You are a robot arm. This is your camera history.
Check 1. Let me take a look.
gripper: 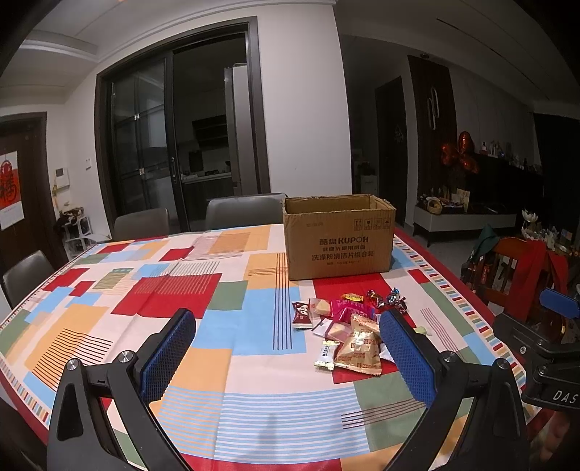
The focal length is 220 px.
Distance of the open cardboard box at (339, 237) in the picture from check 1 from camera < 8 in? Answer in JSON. {"answer": false}
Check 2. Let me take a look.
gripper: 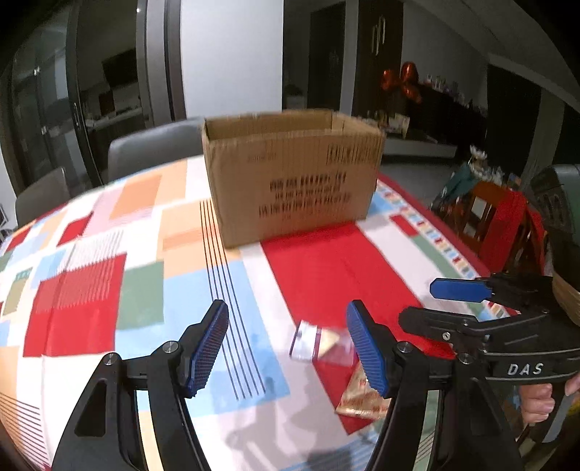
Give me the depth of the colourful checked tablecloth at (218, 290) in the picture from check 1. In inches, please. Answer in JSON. {"answer_in": 18.5}
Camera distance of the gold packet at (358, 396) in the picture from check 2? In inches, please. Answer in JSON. {"answer_in": 6.0}
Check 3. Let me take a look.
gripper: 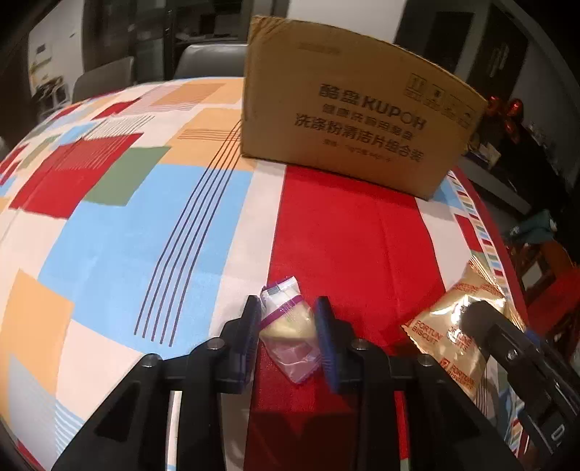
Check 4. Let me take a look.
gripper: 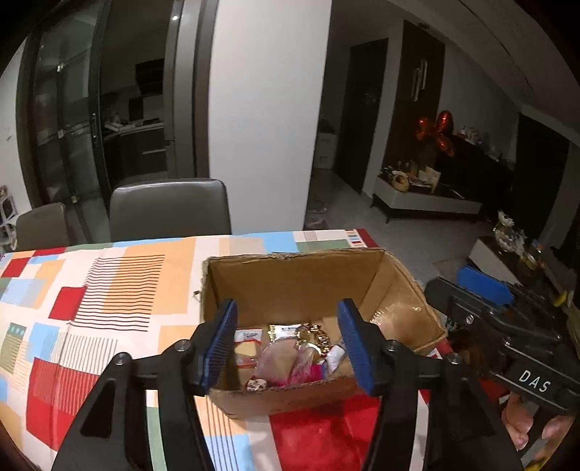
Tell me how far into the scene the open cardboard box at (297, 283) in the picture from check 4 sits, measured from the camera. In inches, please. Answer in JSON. {"answer_in": 11.0}
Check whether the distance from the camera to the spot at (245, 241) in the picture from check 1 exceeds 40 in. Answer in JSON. {"answer": false}
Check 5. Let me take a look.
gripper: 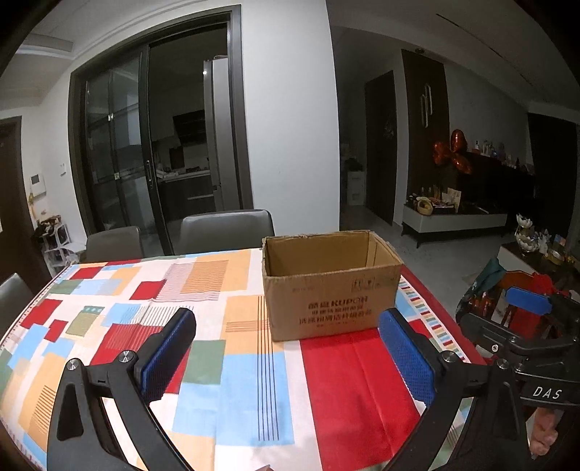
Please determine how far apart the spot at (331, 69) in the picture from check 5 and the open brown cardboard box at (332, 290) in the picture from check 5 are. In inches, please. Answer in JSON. {"answer_in": 57.5}
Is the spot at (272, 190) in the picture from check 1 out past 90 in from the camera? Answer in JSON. {"answer": false}
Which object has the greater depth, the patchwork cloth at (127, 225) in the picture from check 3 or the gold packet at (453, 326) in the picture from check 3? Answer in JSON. {"answer": "patchwork cloth"}
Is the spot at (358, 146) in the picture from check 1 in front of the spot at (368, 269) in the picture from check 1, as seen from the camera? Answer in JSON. {"answer": false}
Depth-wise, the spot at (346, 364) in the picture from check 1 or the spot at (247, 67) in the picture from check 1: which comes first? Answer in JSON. {"answer": "spot at (346, 364) in the picture from check 1"}
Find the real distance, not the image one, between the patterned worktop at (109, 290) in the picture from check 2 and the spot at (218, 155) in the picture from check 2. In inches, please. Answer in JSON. {"answer_in": 9.6}
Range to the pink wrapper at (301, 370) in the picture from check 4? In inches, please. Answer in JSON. {"answer_in": 10.7}
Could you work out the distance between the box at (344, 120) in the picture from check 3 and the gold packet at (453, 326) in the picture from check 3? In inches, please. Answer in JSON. {"answer_in": 7.2}
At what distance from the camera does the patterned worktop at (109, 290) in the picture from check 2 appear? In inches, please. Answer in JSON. {"answer_in": 9.4}
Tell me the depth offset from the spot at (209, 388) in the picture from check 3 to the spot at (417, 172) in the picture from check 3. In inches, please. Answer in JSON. {"answer_in": 5.9}
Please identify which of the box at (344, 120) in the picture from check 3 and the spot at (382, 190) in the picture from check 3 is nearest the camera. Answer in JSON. {"answer": "box at (344, 120) in the picture from check 3"}
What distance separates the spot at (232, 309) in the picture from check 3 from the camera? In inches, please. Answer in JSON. {"answer_in": 5.2}
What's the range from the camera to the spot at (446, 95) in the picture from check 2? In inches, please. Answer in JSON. {"answer_in": 79.8}
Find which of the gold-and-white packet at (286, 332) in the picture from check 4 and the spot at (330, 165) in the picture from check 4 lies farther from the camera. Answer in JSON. {"answer": "spot at (330, 165) in the picture from check 4"}
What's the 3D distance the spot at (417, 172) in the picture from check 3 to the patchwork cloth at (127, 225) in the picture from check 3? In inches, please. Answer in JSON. {"answer_in": 11.4}
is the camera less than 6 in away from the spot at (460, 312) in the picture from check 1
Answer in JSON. {"answer": false}
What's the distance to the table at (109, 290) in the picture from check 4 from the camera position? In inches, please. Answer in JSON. {"answer_in": 13.6}
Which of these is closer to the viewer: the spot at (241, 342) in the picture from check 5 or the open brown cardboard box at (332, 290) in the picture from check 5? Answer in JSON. {"answer": "open brown cardboard box at (332, 290) in the picture from check 5"}
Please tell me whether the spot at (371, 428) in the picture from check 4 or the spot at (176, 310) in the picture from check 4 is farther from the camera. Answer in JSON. {"answer": "spot at (176, 310) in the picture from check 4"}
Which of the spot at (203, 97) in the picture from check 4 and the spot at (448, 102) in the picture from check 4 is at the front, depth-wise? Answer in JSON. {"answer": "spot at (203, 97) in the picture from check 4"}
